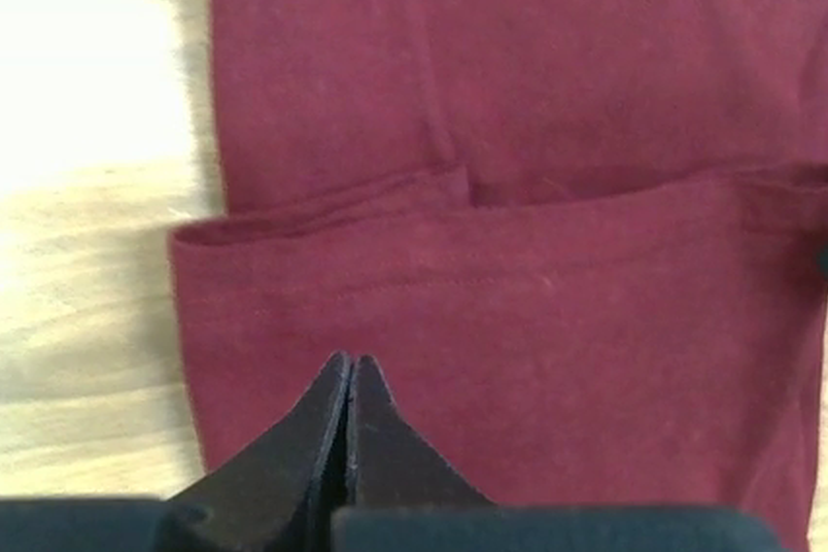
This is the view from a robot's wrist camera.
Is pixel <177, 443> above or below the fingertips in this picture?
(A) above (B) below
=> (B)
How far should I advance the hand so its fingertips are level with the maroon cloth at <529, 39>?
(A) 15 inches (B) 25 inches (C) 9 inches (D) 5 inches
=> (D)
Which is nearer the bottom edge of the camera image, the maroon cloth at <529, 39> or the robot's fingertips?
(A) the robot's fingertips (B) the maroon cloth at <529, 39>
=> (A)
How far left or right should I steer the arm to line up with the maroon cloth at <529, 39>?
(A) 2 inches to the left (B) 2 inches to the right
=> (B)
